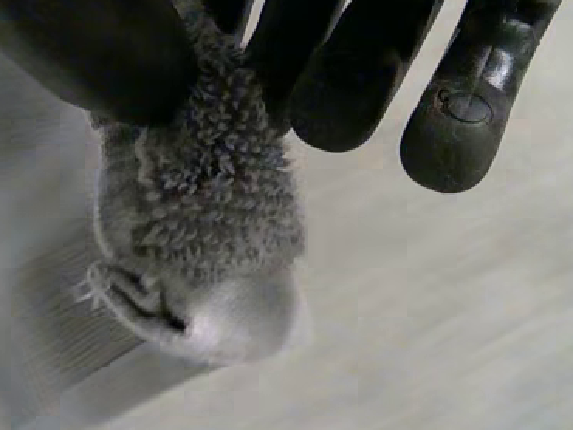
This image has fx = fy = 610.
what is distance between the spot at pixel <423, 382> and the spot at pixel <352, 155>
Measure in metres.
0.217 m.

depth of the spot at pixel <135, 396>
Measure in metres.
0.557 m.

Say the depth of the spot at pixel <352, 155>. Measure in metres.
0.572 m.

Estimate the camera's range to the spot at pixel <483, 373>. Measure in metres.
0.569 m.

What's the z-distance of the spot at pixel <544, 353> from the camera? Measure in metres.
0.571 m.

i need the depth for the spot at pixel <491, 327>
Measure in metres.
0.571 m.

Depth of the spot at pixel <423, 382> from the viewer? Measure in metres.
0.567 m.

